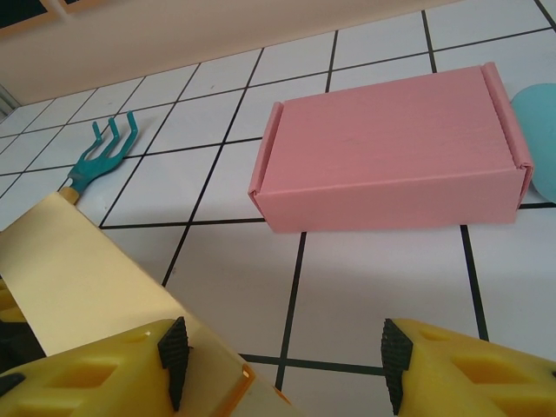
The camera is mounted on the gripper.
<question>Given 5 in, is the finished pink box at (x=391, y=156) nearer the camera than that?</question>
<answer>no</answer>
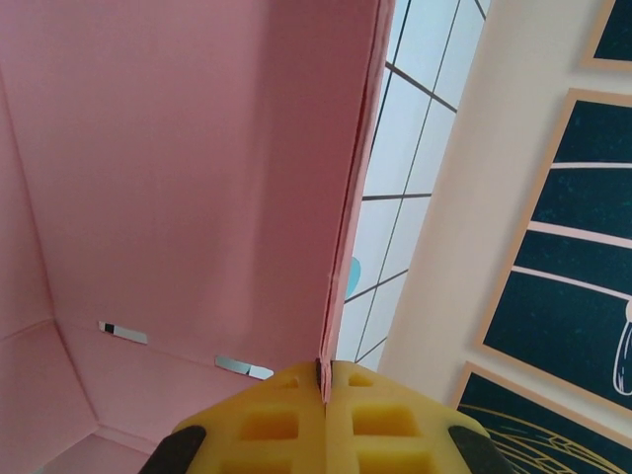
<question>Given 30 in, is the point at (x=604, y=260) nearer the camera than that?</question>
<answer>yes</answer>
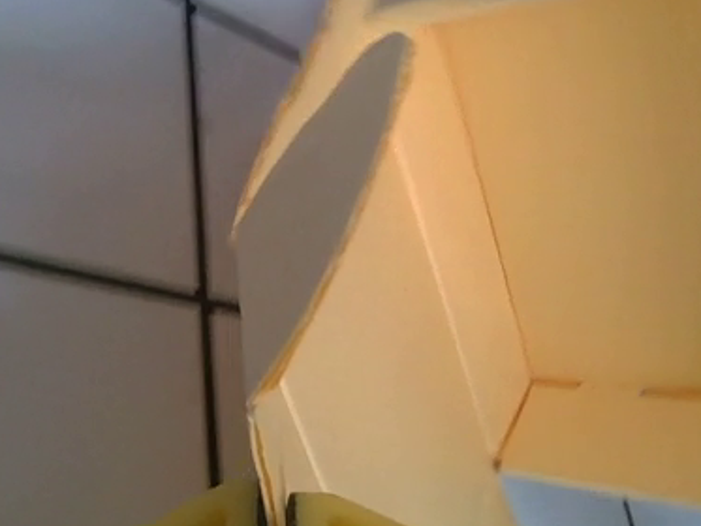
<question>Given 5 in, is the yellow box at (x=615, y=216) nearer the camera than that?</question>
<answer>no</answer>
